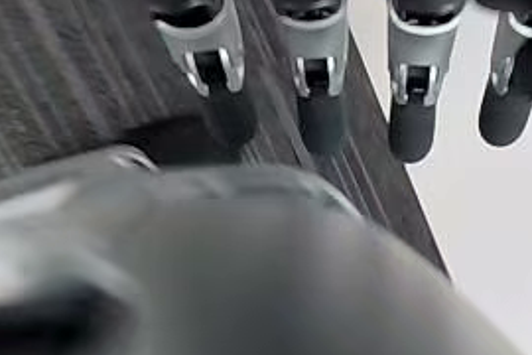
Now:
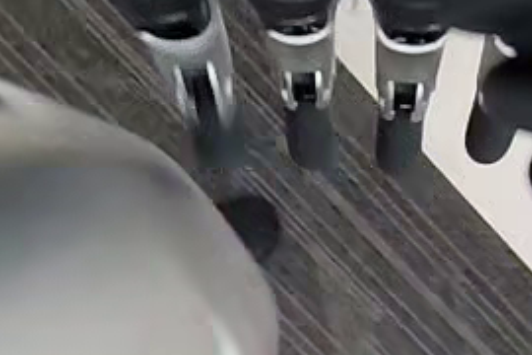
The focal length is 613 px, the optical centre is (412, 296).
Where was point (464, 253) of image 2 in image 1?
[397, 219]
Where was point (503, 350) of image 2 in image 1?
hidden
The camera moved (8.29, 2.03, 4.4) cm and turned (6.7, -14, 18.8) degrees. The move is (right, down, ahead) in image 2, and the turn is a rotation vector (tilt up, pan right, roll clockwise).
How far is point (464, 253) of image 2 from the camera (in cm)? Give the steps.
Match in image 1: (397, 219)
Lens distortion: small
Without the rotation = (397, 219) rotated by (-6.7, 14, -18.8) degrees = (533, 274)
Disparity in x = 533 - 464 = 69 px
Pixels from centre = 533 - 412 = 121 px
Depth = (focal length * move right - pixels from centre * move ahead) / disparity = (613 * 8.29 - 121 * 4.4) / 69 = (5081.77 - 532.4) / 69 = 4549.37 / 69 = 65.9 cm
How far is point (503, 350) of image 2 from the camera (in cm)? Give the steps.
Match in image 1: hidden, so can't triangulate
Estimated depth ~ 66.0 cm
